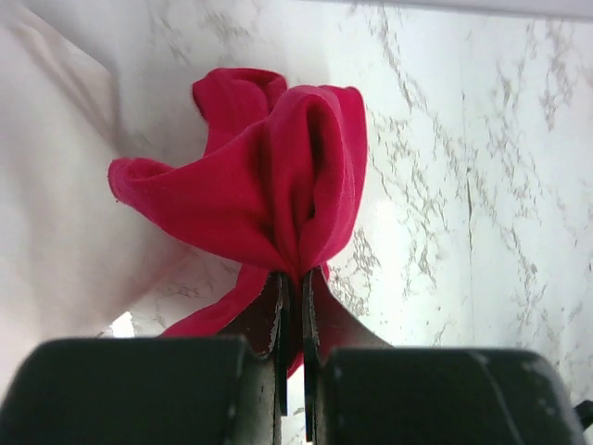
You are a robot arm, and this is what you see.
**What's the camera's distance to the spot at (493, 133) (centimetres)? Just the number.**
43.3

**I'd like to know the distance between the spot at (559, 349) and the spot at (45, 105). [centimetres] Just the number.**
66.4

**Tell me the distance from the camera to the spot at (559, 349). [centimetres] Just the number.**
52.8

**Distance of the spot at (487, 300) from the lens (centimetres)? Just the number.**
45.8

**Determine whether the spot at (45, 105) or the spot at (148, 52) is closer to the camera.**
spot at (45, 105)

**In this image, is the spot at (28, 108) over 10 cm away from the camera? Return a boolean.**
true

